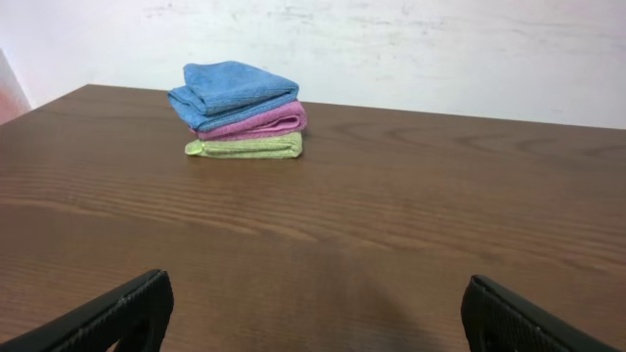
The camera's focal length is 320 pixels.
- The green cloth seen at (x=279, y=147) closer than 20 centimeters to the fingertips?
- no
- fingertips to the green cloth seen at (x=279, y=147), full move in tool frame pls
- left: 4.9 centimeters, down: 8.2 centimeters and forward: 33.5 centimeters
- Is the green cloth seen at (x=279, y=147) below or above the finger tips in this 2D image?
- above
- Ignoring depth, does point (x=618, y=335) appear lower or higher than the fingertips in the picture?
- lower
